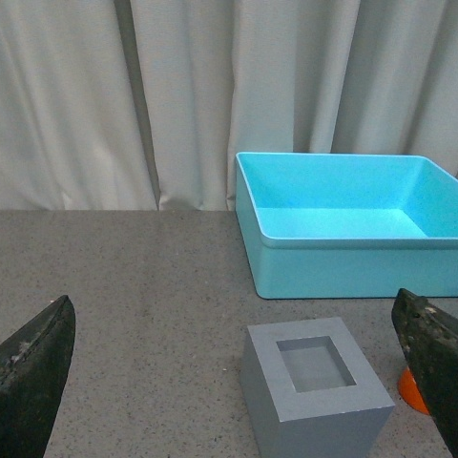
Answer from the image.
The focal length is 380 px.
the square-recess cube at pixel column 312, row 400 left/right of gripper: right
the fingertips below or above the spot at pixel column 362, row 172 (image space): below
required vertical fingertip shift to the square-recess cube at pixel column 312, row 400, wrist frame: down 7.1 in
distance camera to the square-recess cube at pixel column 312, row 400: 11.1 in
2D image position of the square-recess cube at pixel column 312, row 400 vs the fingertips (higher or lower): lower
